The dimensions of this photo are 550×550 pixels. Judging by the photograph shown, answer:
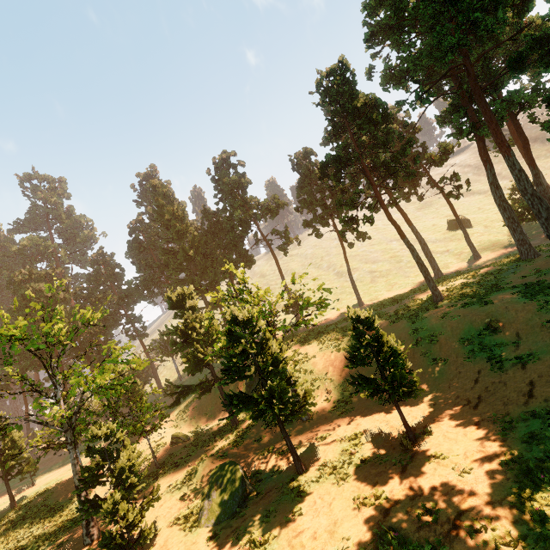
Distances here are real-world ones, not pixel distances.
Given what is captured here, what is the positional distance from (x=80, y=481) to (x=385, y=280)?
43864 millimetres

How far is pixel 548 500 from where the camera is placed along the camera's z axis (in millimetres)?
7156

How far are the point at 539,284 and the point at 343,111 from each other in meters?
20.8

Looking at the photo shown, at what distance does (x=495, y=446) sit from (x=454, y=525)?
3.70 meters

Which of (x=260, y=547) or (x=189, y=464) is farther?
(x=189, y=464)

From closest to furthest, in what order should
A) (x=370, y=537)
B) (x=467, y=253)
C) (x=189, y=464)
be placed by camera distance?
(x=370, y=537), (x=189, y=464), (x=467, y=253)

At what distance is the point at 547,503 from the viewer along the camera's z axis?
23.3 feet

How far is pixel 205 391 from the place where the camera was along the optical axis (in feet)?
86.4

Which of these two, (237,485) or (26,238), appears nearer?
(237,485)

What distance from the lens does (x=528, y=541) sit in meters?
6.45

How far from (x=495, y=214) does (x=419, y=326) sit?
5128cm

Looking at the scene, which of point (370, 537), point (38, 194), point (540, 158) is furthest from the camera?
point (540, 158)

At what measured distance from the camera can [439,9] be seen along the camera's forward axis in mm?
22172

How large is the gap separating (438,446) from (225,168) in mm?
46009

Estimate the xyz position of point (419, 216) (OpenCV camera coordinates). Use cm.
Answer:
(4074, -1656, 7738)

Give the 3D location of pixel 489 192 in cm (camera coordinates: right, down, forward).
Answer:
(5472, -2117, 7019)

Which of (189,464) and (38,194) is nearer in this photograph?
(189,464)

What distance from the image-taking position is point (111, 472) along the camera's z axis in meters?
13.1

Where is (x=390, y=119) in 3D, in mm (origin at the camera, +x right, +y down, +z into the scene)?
(10363, -13908, 24656)

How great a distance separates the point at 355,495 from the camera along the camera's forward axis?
1034 cm

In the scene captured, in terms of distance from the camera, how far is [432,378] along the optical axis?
16734mm

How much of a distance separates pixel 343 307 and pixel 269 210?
60.8ft

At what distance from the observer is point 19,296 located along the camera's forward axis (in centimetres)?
4384
